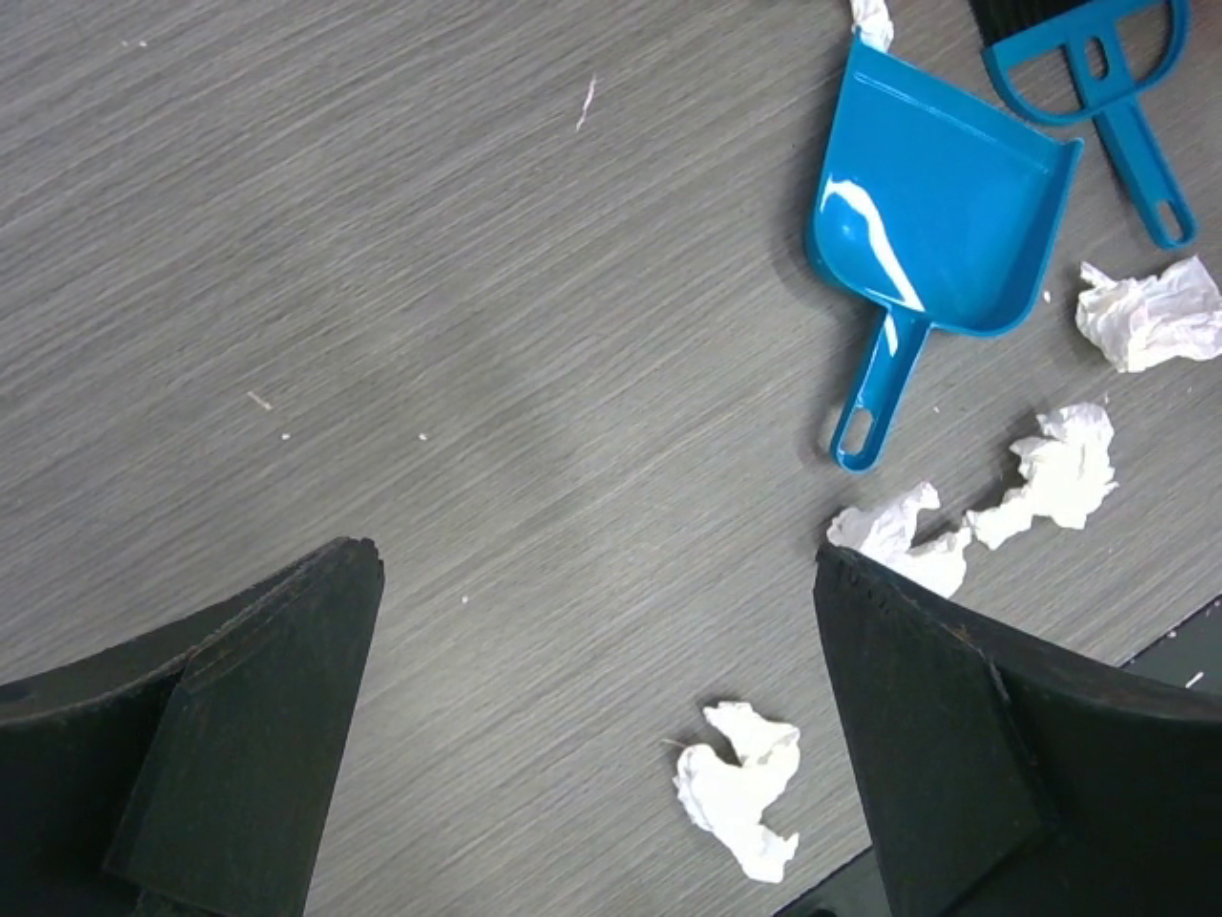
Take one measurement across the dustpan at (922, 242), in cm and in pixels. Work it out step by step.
True span: about 18.4 cm
Edges: (854, 471), (967, 94)
Span in the image = sqrt((967 - 854)^2 + (471 - 94)^2) = 394 px
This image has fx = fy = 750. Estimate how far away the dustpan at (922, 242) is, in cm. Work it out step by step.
Depth = focal length * true span / span in the image = 750 * 18.4 / 394 = 35.0 cm
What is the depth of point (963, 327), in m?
0.35
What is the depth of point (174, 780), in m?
0.08
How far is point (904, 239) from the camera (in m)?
0.35
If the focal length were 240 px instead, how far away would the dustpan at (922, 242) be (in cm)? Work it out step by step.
Depth = focal length * true span / span in the image = 240 * 18.4 / 394 = 11.2 cm
